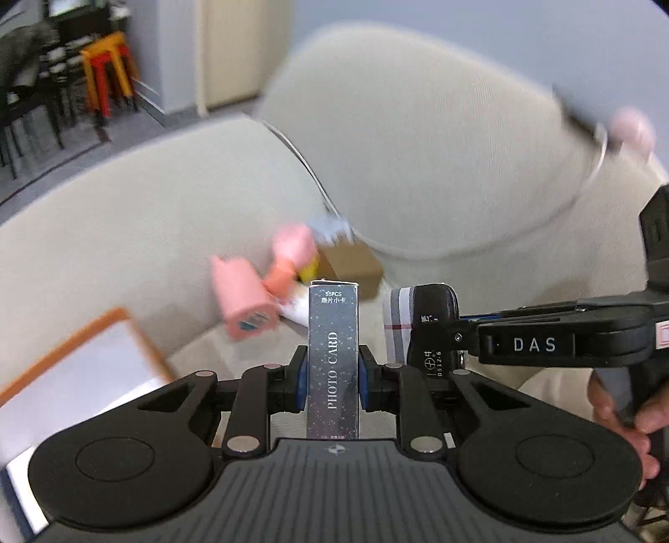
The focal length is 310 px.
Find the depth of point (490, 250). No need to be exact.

roughly 0.28m

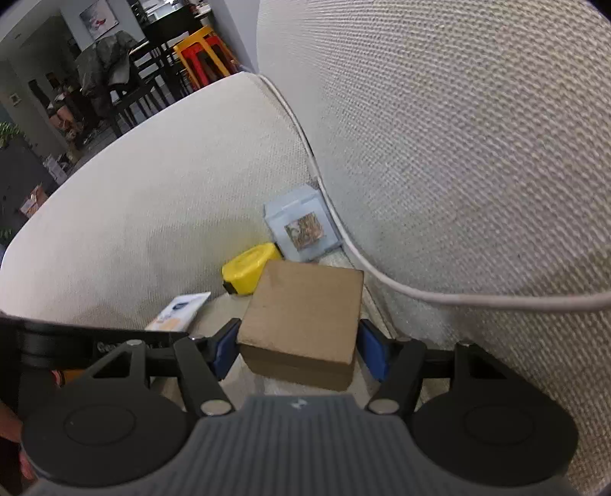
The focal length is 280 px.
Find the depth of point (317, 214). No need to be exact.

roughly 0.19m

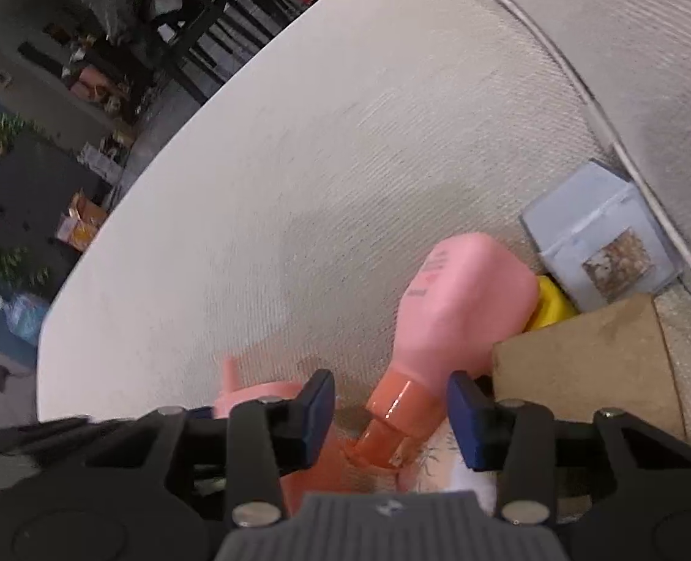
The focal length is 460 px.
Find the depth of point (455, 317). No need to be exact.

roughly 0.15m

